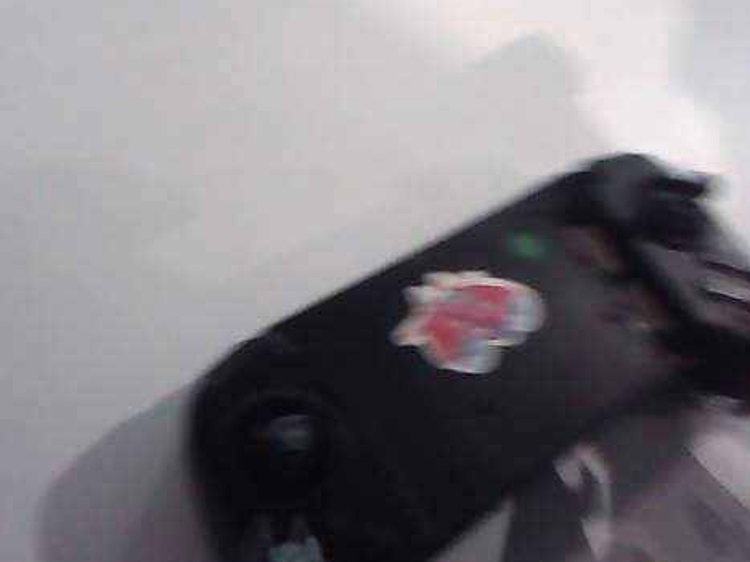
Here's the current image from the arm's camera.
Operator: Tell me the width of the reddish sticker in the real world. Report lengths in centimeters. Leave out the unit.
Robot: 4.1
